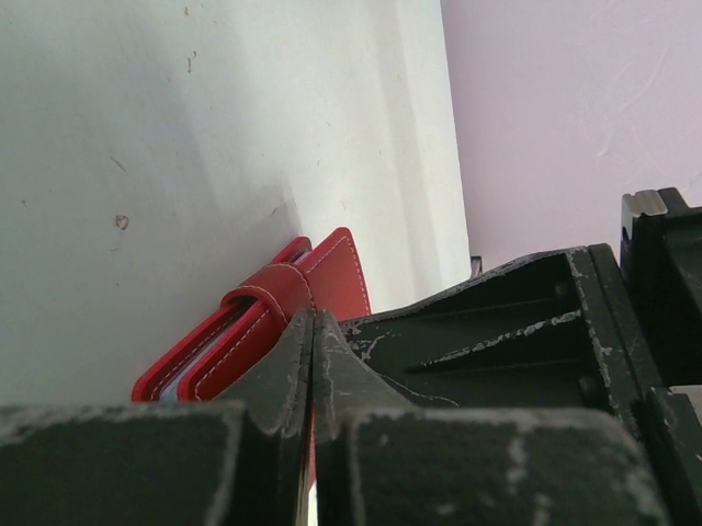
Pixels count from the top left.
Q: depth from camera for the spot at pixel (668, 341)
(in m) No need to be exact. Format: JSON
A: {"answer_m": 0.11}
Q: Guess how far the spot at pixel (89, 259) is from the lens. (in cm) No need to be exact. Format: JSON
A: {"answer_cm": 10}
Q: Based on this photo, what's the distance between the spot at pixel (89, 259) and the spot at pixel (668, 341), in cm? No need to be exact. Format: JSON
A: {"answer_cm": 13}
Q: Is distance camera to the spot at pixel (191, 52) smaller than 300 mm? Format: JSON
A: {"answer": true}
